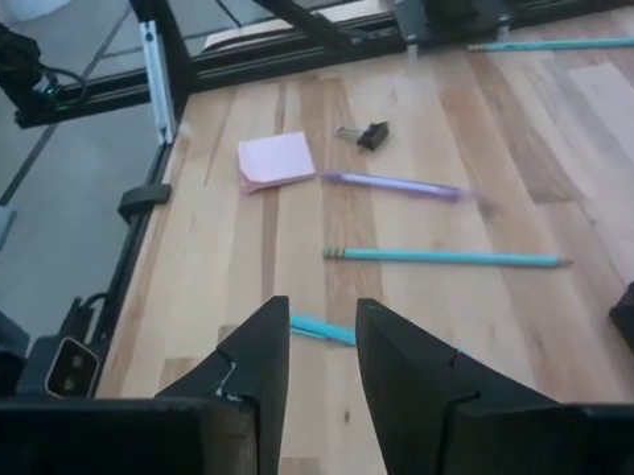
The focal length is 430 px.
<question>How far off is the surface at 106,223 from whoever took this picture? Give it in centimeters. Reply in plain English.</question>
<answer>The surface at 106,223 has a depth from the camera of 167.2 centimeters.</answer>
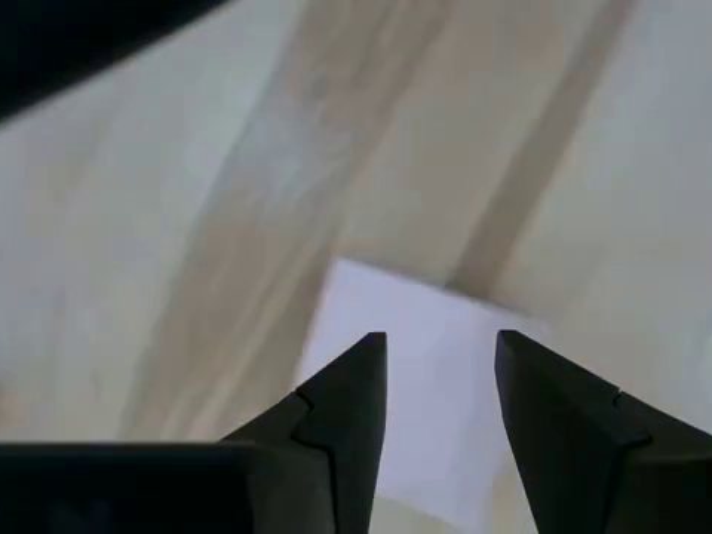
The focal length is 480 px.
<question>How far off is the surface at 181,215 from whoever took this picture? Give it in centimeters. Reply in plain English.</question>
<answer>The surface at 181,215 has a depth from the camera of 18.1 centimeters.</answer>
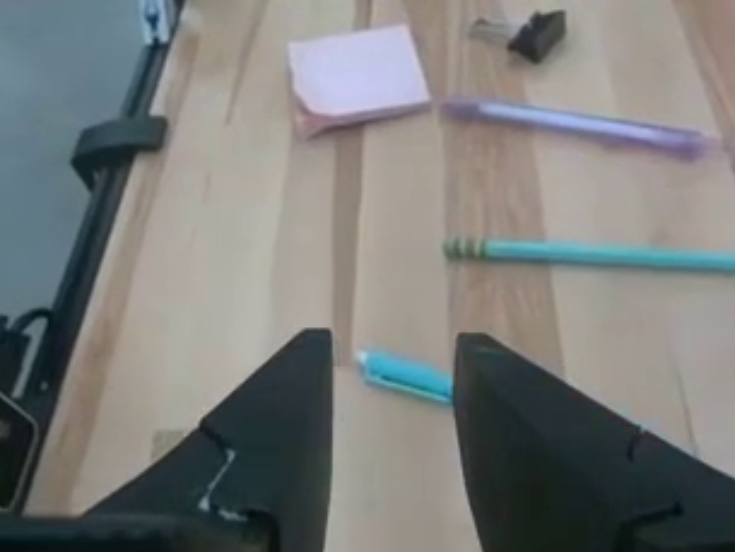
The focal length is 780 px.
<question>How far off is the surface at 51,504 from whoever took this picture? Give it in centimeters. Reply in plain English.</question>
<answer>The surface at 51,504 has a depth from the camera of 33.3 centimeters.</answer>
